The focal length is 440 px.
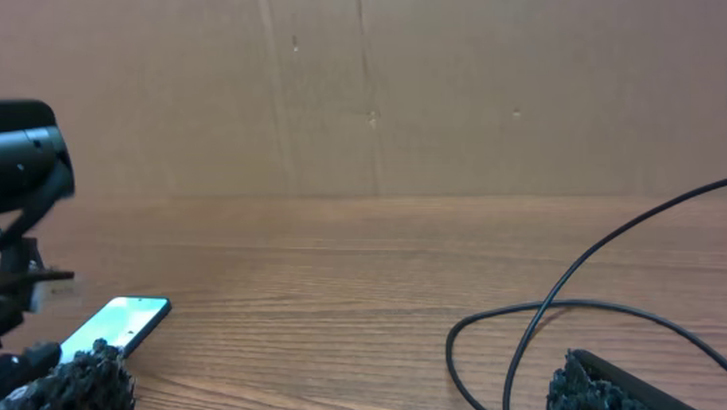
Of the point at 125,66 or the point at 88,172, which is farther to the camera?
the point at 88,172

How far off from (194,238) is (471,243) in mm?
370

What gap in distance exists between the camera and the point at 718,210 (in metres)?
0.50

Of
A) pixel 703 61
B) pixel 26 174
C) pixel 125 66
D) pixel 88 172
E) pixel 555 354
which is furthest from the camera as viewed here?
pixel 88 172

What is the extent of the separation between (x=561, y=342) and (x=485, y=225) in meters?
0.21

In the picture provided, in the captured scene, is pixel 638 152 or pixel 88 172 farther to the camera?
pixel 88 172

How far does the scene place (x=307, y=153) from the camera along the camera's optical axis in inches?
26.25

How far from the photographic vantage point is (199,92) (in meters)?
0.67

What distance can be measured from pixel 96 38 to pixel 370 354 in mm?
666

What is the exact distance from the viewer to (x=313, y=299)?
0.44 metres

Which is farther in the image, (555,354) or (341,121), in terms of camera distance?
(341,121)

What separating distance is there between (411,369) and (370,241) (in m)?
0.21

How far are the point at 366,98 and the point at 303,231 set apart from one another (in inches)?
8.06

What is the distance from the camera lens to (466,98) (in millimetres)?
578

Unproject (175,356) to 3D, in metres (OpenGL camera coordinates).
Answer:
(-0.168, -0.135, -0.381)

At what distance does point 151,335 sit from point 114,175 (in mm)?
482

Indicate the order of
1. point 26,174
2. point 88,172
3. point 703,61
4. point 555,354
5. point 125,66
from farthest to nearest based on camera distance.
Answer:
point 88,172 → point 125,66 → point 703,61 → point 555,354 → point 26,174

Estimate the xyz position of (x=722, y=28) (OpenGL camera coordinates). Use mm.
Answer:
(387, 190, -481)

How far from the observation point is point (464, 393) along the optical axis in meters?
0.31

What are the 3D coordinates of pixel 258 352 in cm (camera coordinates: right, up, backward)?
(-9.1, -12.9, -37.5)

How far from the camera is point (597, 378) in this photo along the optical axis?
84 millimetres

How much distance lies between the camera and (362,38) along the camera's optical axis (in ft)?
1.91

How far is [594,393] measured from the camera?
0.276ft
